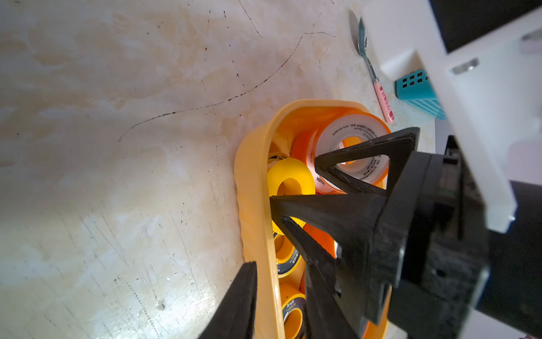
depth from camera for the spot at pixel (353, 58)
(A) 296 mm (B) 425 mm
(A)
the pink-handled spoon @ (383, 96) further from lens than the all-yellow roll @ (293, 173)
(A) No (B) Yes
(B)
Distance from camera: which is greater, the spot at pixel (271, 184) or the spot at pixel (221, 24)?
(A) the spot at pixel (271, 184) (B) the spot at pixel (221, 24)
(B)
